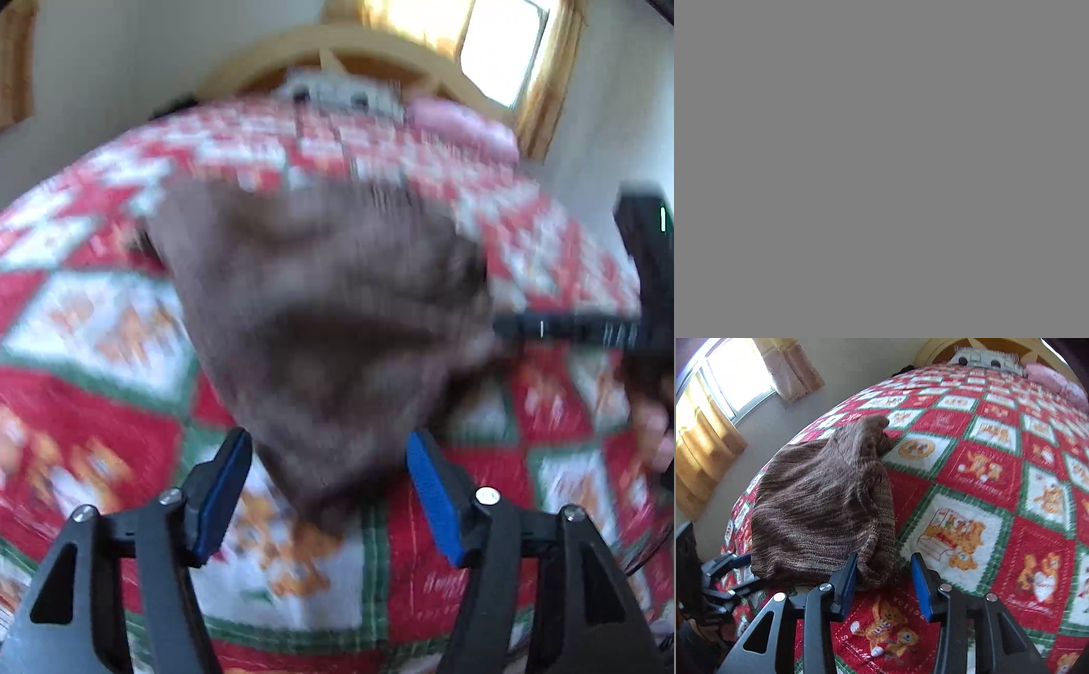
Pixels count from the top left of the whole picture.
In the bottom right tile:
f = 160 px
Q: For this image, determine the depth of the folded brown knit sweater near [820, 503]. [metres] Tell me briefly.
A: The folded brown knit sweater near [820, 503] appears at a camera distance of 0.147 m.
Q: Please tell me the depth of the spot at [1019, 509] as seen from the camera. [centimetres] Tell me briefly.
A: The z-distance from the camera to the spot at [1019, 509] is 11.0 cm.
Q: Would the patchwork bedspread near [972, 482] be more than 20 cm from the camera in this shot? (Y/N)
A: N.
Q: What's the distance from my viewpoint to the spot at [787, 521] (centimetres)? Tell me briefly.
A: Along the camera's viewing axis, the spot at [787, 521] is 15.1 cm out.
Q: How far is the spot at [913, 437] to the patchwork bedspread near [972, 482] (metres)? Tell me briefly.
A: The spot at [913, 437] and the patchwork bedspread near [972, 482] are 0.121 m apart.
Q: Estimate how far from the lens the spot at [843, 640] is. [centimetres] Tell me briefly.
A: The distance between the lens and the spot at [843, 640] is 9.8 cm.
